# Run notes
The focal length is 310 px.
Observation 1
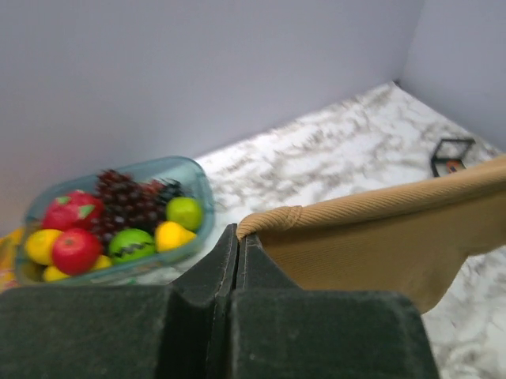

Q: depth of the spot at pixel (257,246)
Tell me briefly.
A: Roughly 4.5 inches from the viewpoint.
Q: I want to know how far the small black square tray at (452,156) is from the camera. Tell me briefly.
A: Close to 29.1 inches.
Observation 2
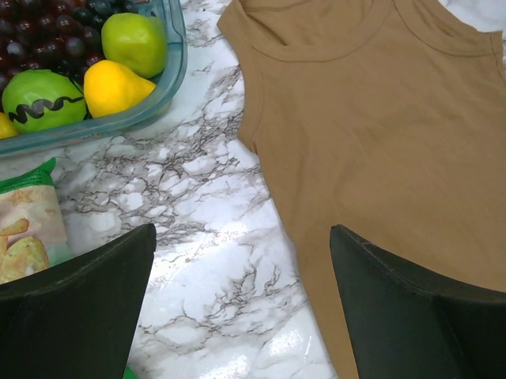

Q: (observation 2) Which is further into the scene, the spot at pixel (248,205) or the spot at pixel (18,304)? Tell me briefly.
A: That would be the spot at pixel (248,205).
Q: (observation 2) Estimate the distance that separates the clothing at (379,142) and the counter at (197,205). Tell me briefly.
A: It comes to 9.3 inches.
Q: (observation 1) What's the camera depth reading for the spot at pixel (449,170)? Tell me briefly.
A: That's 27.5 inches.
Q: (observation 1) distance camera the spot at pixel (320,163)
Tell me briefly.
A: That's 29.8 inches.
